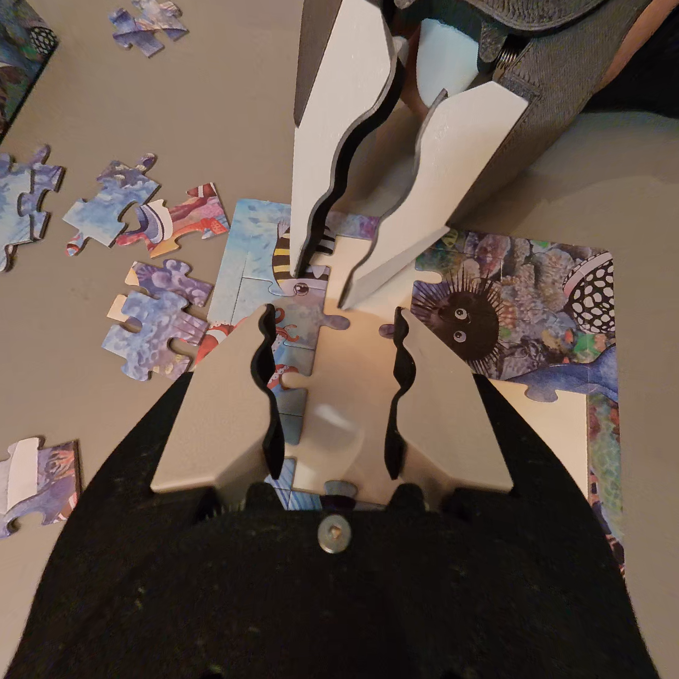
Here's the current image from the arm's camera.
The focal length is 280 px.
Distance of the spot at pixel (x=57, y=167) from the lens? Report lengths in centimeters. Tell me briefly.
From where the picture was taken, the spot at pixel (x=57, y=167) is about 16.9 cm away.
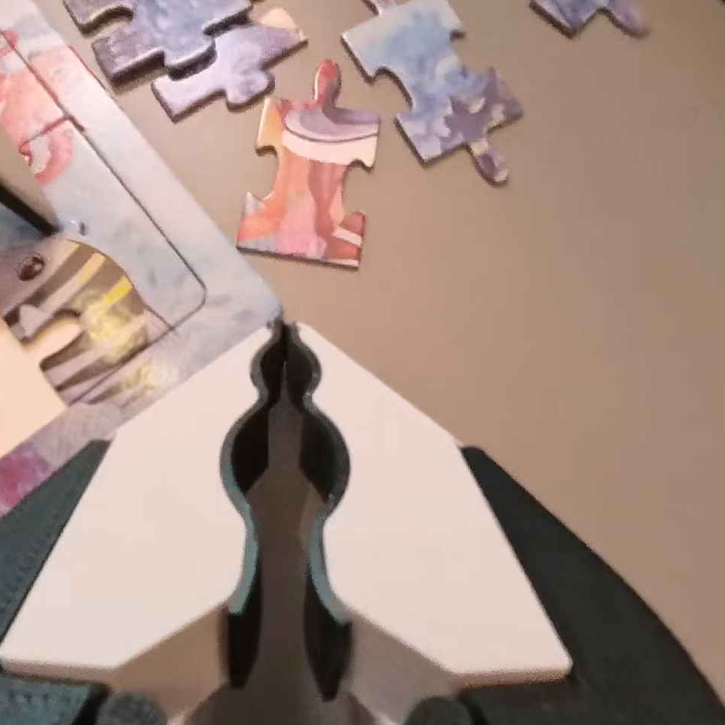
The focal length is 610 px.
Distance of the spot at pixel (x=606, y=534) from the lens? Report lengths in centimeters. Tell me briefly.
From where the picture was taken, the spot at pixel (x=606, y=534) is about 16.2 cm away.
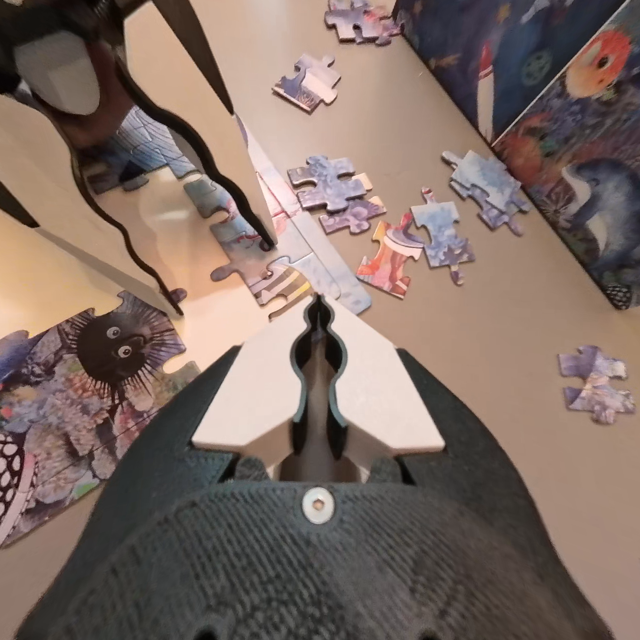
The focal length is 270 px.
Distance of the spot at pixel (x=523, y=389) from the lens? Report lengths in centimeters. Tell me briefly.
From where the picture was taken, the spot at pixel (x=523, y=389) is about 16.6 cm away.
